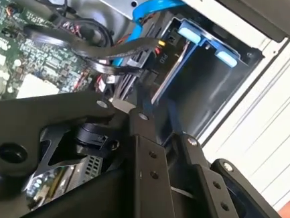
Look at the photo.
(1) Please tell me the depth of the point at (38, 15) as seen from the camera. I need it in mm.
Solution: 319 millimeters
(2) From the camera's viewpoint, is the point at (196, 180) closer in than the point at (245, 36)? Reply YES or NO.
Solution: YES
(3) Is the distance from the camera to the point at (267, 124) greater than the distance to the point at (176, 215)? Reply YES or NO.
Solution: YES
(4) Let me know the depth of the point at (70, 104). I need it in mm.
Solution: 104 millimeters
